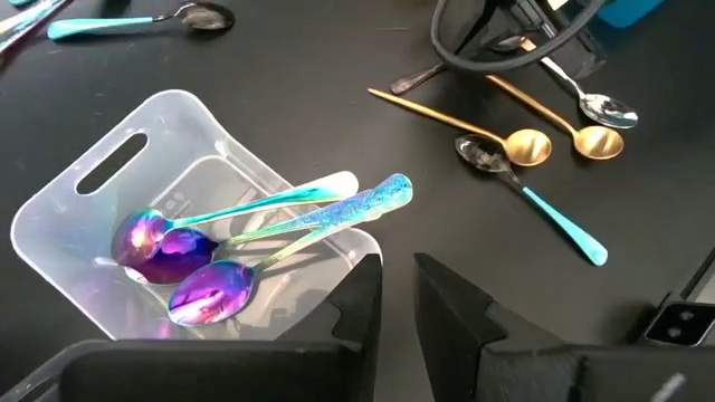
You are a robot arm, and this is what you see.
Which way should the gripper move sideways to get away from the light blue handle near (597, 252), left or right? -> left
quick one: does the light blue handle near (597, 252) move right or left to get to the silver spoon near (205, 16)? -> left
Answer up or down. In the frame, which way is the silver spoon near (205, 16) from the light blue handle near (597, 252)? -> up
